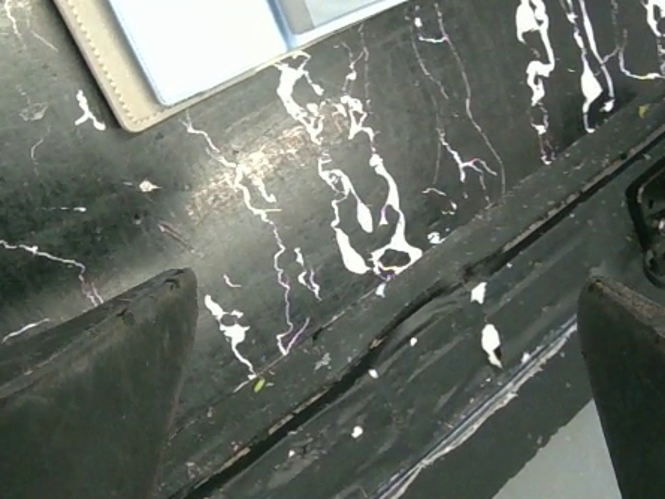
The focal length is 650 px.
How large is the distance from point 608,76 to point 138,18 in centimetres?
27.0

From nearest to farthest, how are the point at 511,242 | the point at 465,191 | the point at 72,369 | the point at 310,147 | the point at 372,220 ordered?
the point at 72,369 → the point at 310,147 → the point at 372,220 → the point at 465,191 → the point at 511,242

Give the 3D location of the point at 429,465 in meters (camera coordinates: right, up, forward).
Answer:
(0.053, -0.116, 0.350)

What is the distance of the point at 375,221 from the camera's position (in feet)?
1.017

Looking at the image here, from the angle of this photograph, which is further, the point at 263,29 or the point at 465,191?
the point at 465,191

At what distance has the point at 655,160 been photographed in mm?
396

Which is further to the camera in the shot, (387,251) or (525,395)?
(525,395)

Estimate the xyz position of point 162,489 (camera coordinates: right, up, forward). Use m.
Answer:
(-0.072, -0.102, 0.289)

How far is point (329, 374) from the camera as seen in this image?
317 mm

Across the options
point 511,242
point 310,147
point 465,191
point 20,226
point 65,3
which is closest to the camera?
point 65,3

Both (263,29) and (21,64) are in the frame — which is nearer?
(21,64)

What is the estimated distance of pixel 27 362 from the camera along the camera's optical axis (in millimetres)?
97

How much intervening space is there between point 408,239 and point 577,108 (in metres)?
0.133

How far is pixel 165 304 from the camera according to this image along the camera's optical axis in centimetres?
13.6

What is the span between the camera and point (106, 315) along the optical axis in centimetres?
11.8

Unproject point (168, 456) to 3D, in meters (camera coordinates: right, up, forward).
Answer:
(-0.069, -0.088, 0.287)

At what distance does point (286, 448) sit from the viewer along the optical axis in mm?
314

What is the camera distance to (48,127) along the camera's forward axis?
0.793ft

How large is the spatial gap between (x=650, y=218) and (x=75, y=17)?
0.342 meters

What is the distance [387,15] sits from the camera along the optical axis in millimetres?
294

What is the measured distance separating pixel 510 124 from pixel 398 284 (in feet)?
0.346

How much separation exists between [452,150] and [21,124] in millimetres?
191

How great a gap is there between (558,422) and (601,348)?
0.285 meters
